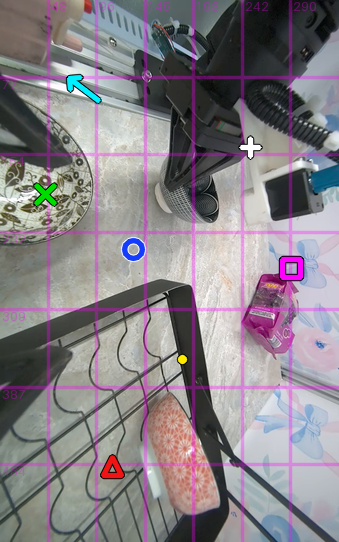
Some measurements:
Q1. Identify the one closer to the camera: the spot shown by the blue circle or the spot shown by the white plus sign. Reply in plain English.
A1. The nearer to the camera, of the spot shown by the blue circle and the spot shown by the white plus sign, is the spot shown by the white plus sign.

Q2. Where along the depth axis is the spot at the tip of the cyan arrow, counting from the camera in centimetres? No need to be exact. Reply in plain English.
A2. The spot at the tip of the cyan arrow appears at a camera distance of 22 centimeters.

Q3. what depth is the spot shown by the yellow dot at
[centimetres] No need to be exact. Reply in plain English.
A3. Relative to the camera, the spot shown by the yellow dot sits at a depth of 30 centimeters.

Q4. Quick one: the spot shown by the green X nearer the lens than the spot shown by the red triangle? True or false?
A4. true

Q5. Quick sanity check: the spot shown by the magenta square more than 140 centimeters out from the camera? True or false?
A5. false

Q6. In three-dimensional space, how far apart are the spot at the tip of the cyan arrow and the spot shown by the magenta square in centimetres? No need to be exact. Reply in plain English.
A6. The segment joining the spot at the tip of the cyan arrow and the spot shown by the magenta square has a length of 62 centimeters.

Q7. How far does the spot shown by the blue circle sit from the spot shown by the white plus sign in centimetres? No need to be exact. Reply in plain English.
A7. The vector from the spot shown by the white plus sign to the spot shown by the blue circle has a length of 19 centimeters.

